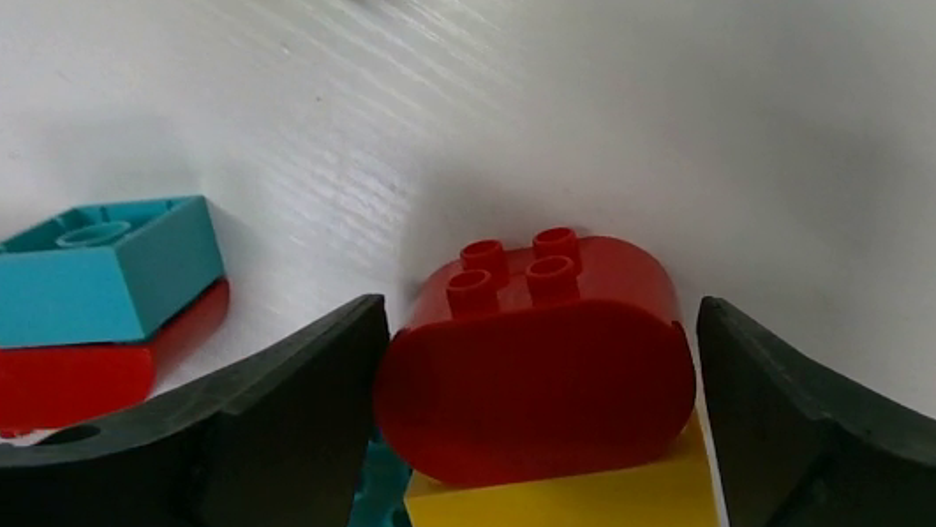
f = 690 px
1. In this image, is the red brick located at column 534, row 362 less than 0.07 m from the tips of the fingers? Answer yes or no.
yes
